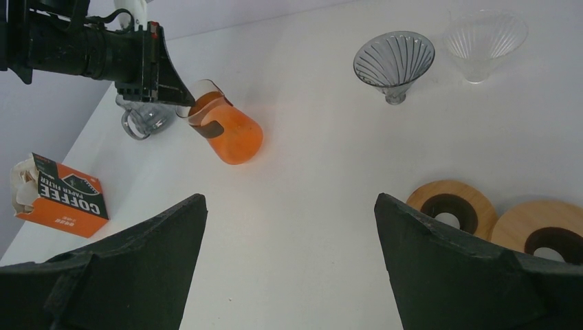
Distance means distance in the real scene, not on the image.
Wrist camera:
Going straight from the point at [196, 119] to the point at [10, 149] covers 609 mm.
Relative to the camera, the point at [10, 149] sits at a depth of 705 mm.
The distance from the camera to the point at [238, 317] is 395 mm.
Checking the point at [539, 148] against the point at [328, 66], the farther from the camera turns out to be the point at [328, 66].
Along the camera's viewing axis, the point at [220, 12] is 754 mm out.
